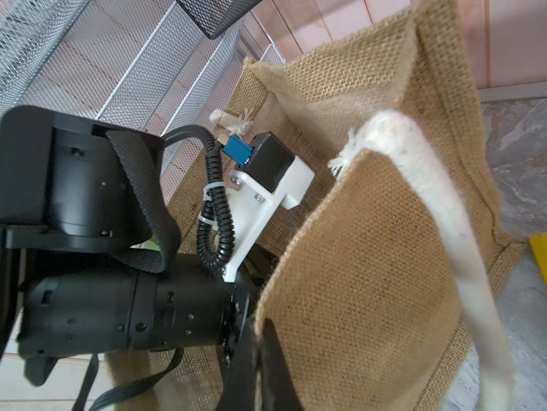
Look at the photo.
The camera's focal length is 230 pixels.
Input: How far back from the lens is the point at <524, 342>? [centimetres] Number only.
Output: 20
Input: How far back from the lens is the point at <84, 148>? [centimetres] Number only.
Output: 10
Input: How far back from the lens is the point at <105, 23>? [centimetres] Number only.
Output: 32
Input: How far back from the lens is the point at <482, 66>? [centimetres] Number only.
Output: 31
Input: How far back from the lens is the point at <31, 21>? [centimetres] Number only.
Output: 25
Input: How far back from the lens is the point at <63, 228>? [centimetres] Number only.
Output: 10
